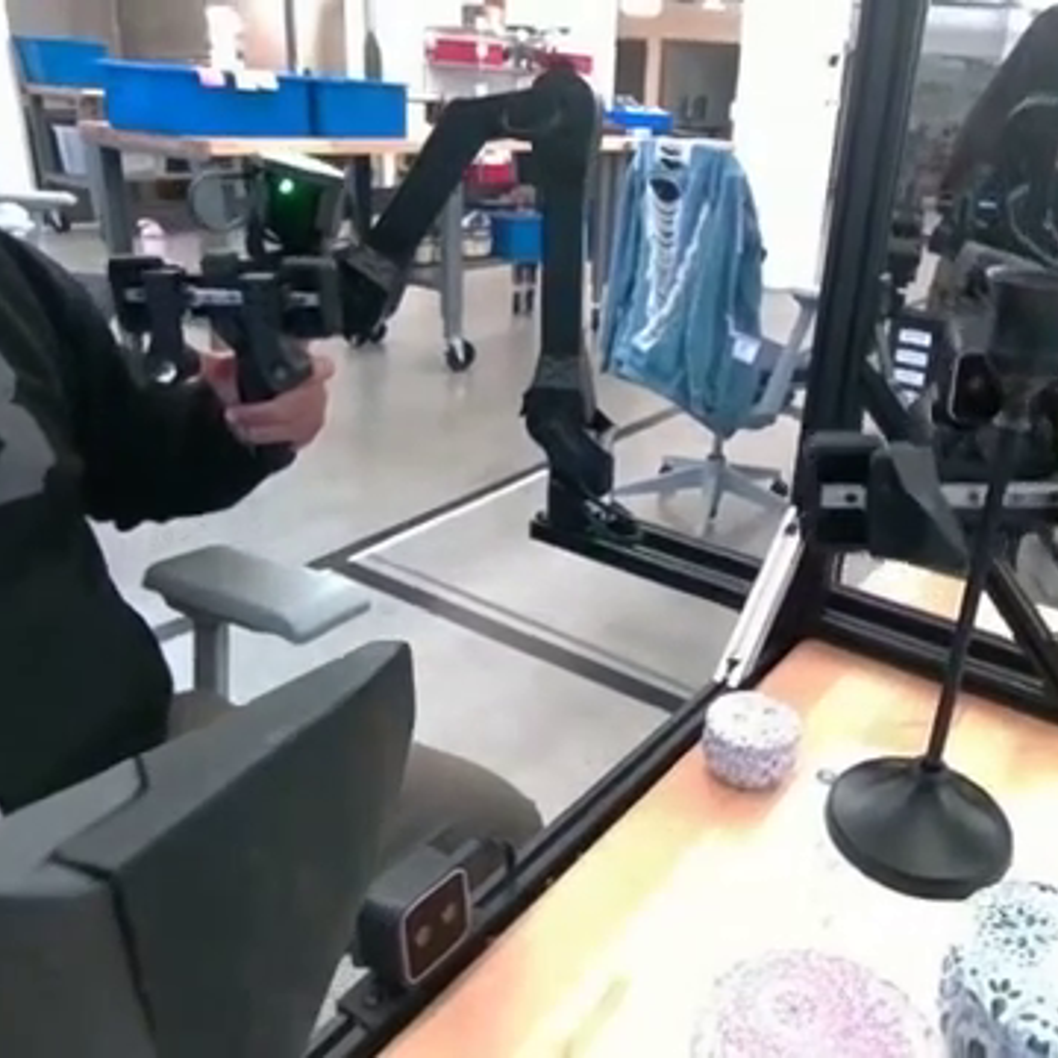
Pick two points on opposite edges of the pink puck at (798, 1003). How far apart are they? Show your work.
Real size ~ 5.0 cm
Edges: (709, 1003), (909, 1003)
Apparent size = 909 - 709 = 200 px
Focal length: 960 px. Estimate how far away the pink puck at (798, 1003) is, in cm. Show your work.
Depth = focal length * real size / apparent size = 960 * 5.0 / 200 = 24.0 cm
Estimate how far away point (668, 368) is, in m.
2.654
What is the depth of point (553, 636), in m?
2.349
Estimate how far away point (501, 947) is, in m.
0.478
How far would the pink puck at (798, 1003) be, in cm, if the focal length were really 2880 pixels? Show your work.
Depth = focal length * real size / apparent size = 2880 * 5.0 / 200 = 72.0 cm
